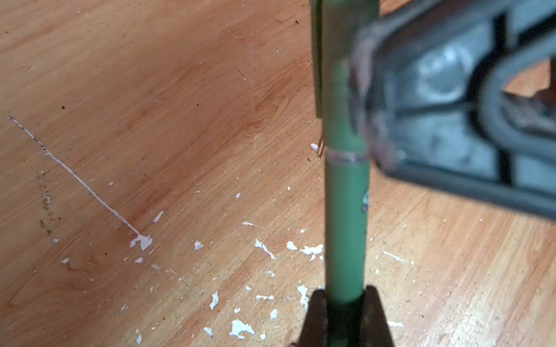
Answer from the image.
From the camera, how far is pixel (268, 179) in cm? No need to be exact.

32 cm

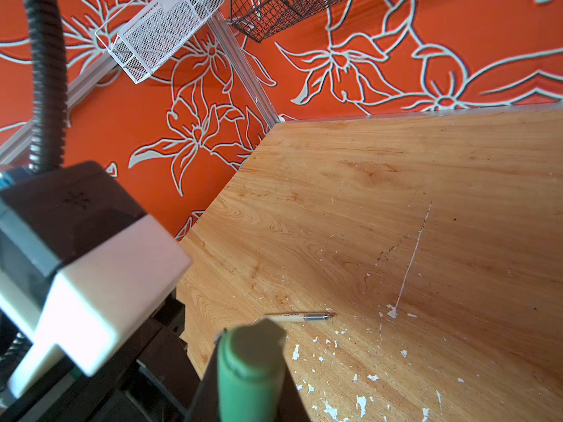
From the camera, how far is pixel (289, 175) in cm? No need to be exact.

64 cm

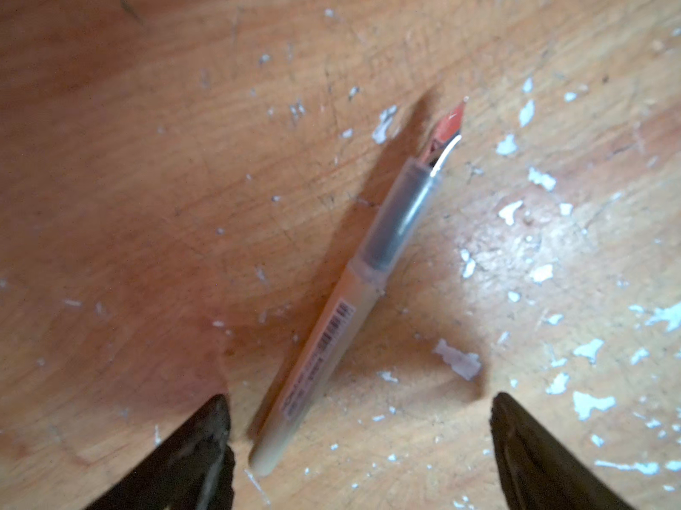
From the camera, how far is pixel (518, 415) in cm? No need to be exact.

8 cm

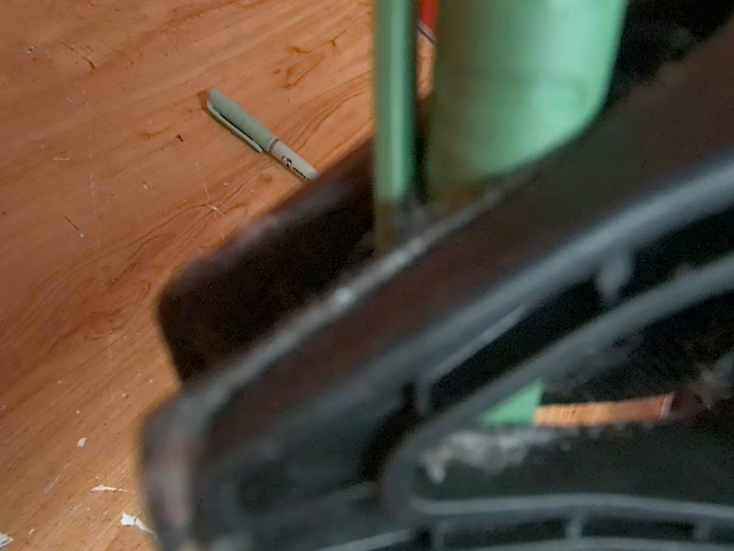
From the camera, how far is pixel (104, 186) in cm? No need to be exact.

36 cm

